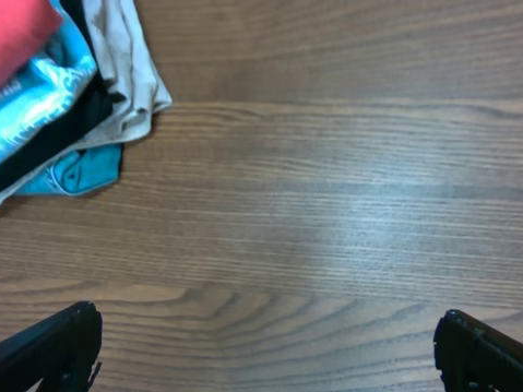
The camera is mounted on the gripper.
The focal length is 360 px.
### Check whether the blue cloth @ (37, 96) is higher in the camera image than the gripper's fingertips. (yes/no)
Yes.

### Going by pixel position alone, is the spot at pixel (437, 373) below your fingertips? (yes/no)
Yes.

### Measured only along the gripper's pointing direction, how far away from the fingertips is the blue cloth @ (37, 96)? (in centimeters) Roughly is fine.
16 cm.

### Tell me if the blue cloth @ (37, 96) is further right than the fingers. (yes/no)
No.

